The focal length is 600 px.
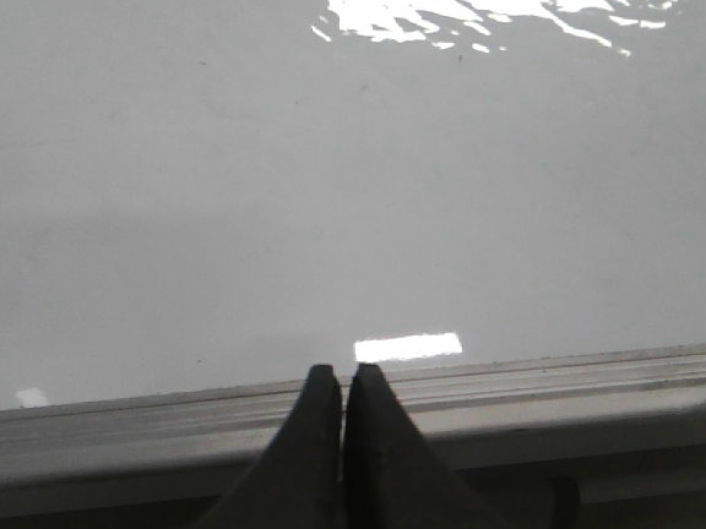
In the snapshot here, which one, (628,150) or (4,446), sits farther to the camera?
(628,150)

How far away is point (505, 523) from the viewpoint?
69 millimetres

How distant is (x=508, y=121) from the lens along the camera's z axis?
0.19 metres

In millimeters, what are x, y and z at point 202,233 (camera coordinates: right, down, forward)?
(-45, -9, 179)

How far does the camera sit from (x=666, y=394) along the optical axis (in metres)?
0.18

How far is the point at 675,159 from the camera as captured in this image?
0.19 metres

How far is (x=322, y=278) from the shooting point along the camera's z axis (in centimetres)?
18.1

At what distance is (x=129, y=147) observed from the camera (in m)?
0.18

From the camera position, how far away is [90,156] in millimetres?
179

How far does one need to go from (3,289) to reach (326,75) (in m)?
0.11

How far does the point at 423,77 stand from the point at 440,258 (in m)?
0.06

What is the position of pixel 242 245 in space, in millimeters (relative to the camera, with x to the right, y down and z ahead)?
(-33, -6, 180)

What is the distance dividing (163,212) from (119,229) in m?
0.01

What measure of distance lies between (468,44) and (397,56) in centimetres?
2.3

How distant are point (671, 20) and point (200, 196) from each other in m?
0.16

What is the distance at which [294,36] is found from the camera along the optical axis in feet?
0.61

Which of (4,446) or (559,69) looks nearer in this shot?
(4,446)

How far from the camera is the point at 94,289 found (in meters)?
0.18

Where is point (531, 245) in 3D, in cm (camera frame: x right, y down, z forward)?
(5.4, -0.6, 18.6)

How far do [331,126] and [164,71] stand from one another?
0.05 meters
